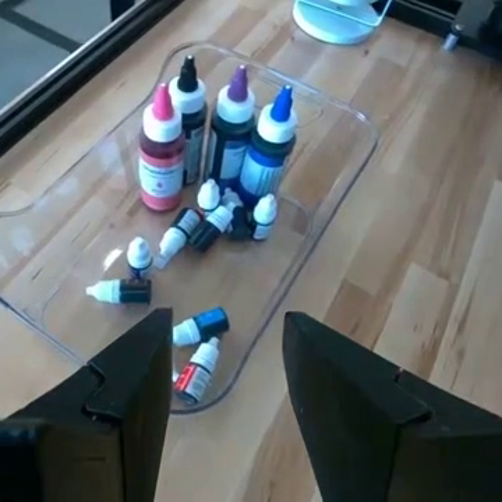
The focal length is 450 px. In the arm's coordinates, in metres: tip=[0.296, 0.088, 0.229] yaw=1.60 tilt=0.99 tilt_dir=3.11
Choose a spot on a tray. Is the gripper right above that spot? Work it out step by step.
Tray: at (45, 248)
Where the gripper would land: (182, 490)
Error right in the picture: about -0.116 m
Error up in the picture: about 0.174 m
Picture right, in the arm's axes = (cos(yaw), sin(yaw)) = (cos(1.60), sin(1.60)) = (-0.029, 1.000)
Picture up, in the arm's axes = (-sin(yaw), cos(yaw)) = (-1.000, -0.029)
Move = error right * picture right + error up * picture up = -0.116 * (-0.029, 1.000) + 0.174 * (-1.000, -0.029) = (-0.171, -0.121) m
Target = tip + move = (0.296, 0.088) + (-0.171, -0.121) = (0.125, -0.033) m
Distance to move = sqrt((-0.171)^2 + (-0.121)^2) = 0.209 m
Lined up (within 0.02 m)? 0.209 >= 0.02, so no
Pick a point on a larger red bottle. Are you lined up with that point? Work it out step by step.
Larger red bottle: at (159, 172)
Where the gripper would land: (182, 490)
Error right in the picture: about -0.025 m
Error up in the picture: about 0.210 m
Picture right, in the arm's axes = (cos(yaw), sin(yaw)) = (cos(1.60), sin(1.60)) = (-0.029, 1.000)
Picture up, in the arm's axes = (-sin(yaw), cos(yaw)) = (-1.000, -0.029)
Move = error right * picture right + error up * picture up = -0.025 * (-0.029, 1.000) + 0.210 * (-1.000, -0.029) = (-0.209, -0.031) m
Target = tip + move = (0.296, 0.088) + (-0.209, -0.031) = (0.087, 0.057) m
Distance to move = sqrt((-0.209)^2 + (-0.031)^2) = 0.211 m
Lined up (within 0.02 m)? 0.211 >= 0.02, so no
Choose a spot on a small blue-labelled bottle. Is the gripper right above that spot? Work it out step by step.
Small blue-labelled bottle: at (271, 147)
Where the gripper would land: (182, 490)
Error right in the picture: about 0.057 m
Error up in the picture: about 0.214 m
Picture right, in the arm's axes = (cos(yaw), sin(yaw)) = (cos(1.60), sin(1.60)) = (-0.029, 1.000)
Picture up, in the arm's axes = (-sin(yaw), cos(yaw)) = (-1.000, -0.029)
Move = error right * picture right + error up * picture up = 0.057 * (-0.029, 1.000) + 0.214 * (-1.000, -0.029) = (-0.216, 0.051) m
Target = tip + move = (0.296, 0.088) + (-0.216, 0.051) = (0.080, 0.139) m
Distance to move = sqrt((-0.216)^2 + 0.051^2) = 0.222 m
Lined up (within 0.02 m)? 0.222 >= 0.02, so no
